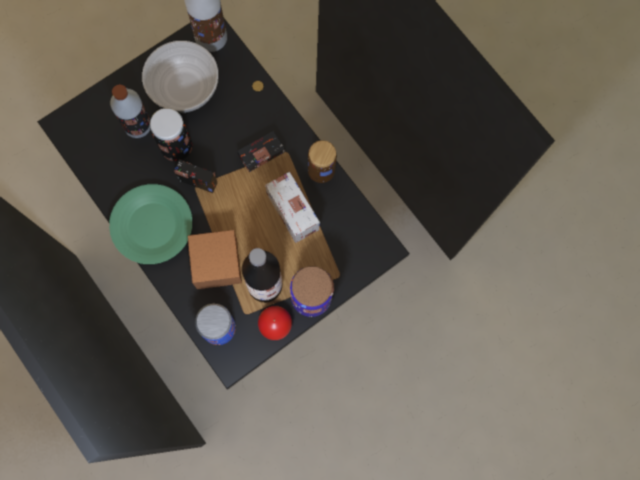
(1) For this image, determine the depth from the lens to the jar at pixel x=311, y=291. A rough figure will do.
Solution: about 162 centimetres
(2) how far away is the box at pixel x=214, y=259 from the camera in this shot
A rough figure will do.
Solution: about 169 centimetres
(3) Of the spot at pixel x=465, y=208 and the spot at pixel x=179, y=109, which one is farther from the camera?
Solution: the spot at pixel x=465, y=208
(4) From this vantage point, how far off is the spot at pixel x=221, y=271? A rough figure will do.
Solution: about 168 centimetres
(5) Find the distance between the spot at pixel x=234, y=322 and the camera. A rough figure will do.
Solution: about 172 centimetres
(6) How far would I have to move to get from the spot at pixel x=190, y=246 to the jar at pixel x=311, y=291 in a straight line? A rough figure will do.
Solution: about 28 centimetres
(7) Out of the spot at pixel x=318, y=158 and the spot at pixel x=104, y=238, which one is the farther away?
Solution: the spot at pixel x=104, y=238
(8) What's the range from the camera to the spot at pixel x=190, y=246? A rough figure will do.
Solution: about 170 centimetres
